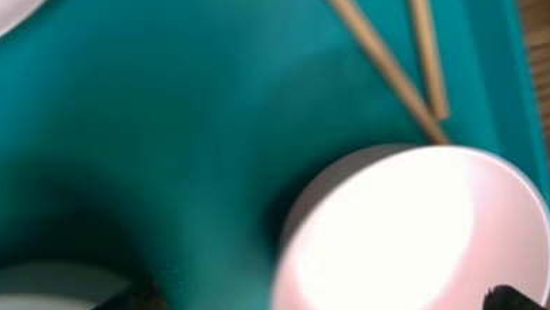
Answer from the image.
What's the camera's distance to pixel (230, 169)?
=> The depth is 19.9 centimeters.
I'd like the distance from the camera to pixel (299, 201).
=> Somewhere near 19.9 centimeters.
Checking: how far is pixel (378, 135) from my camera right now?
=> About 20.4 centimeters from the camera.
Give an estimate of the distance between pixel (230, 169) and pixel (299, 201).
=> Estimated: 3.2 centimeters.
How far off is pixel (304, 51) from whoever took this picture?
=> The depth is 18.9 centimeters.
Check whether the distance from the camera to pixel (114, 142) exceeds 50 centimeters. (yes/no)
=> no
